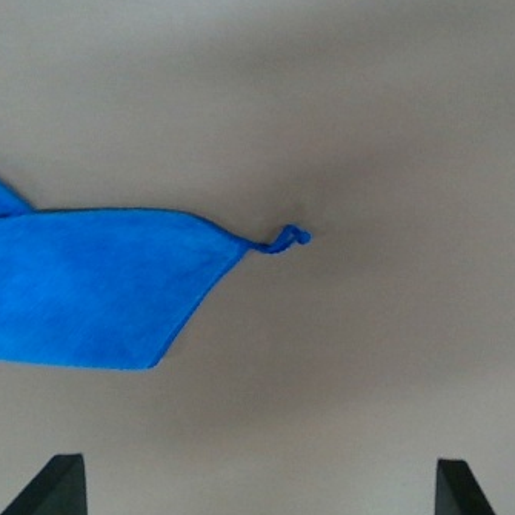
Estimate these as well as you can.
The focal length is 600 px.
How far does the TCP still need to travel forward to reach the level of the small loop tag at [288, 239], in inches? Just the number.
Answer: 8.1
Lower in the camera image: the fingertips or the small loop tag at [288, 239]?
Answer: the fingertips
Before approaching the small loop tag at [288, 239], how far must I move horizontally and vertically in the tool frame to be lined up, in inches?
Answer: 0.1 to the right / 1.8 up
